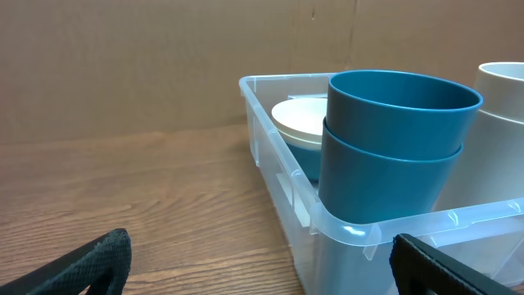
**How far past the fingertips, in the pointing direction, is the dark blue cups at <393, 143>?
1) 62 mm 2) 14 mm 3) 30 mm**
1

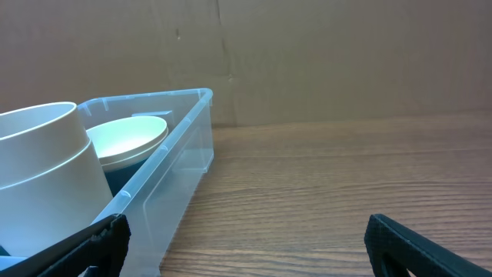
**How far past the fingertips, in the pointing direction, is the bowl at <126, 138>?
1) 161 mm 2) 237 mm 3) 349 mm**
3

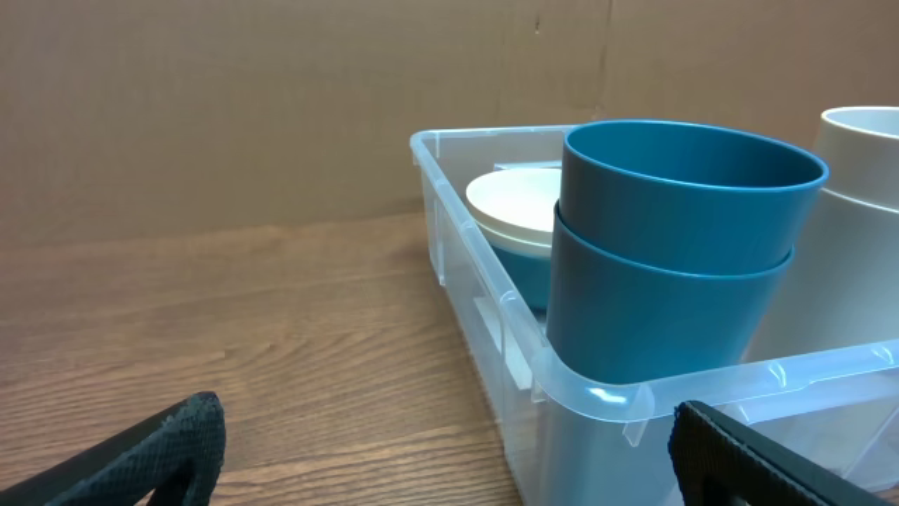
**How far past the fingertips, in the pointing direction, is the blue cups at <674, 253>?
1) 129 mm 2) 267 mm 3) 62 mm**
3

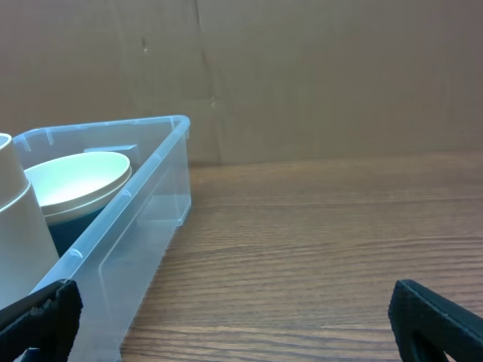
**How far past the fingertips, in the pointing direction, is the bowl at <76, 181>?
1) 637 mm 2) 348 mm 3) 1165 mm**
2

